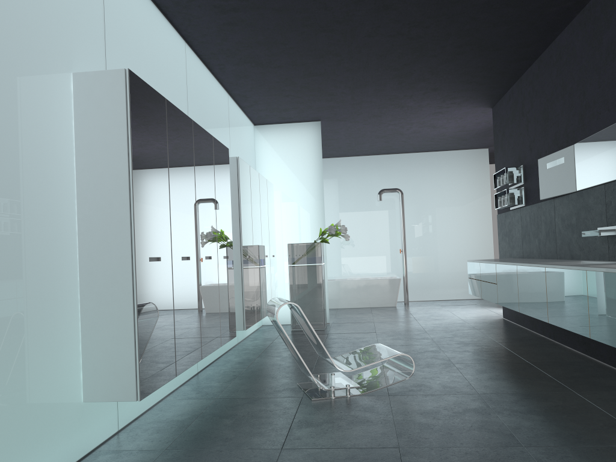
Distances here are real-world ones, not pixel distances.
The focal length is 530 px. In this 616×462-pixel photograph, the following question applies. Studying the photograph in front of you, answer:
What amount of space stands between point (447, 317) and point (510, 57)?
16.0 ft

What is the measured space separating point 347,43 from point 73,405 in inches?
194

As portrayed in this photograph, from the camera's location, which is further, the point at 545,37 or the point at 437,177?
the point at 437,177

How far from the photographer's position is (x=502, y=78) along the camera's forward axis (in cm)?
796

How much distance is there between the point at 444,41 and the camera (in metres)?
6.45

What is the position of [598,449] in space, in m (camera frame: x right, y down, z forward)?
(1.79, 1.27, 3.28)

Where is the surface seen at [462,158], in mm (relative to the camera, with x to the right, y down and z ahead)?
(3908, -2122, 13456)

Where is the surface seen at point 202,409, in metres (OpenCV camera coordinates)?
(-0.90, 1.42, 4.54)

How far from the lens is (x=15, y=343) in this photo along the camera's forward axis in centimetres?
290

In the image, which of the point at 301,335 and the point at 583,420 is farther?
the point at 301,335

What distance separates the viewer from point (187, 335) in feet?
14.8

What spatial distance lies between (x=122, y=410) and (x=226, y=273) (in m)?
2.10

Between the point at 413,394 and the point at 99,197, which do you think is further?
the point at 413,394

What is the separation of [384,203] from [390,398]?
9380 millimetres

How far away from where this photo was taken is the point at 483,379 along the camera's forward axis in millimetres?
5162

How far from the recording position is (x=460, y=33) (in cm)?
625

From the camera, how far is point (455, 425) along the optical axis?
3.85 metres

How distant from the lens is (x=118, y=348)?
11.6ft

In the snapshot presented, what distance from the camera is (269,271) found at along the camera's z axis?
28.7 ft

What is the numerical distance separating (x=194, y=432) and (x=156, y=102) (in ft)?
8.14

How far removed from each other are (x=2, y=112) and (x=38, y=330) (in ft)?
4.05

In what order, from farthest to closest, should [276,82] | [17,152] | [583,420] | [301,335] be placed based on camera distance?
[301,335] → [276,82] → [583,420] → [17,152]

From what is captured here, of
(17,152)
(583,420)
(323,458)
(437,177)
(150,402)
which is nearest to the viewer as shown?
(17,152)
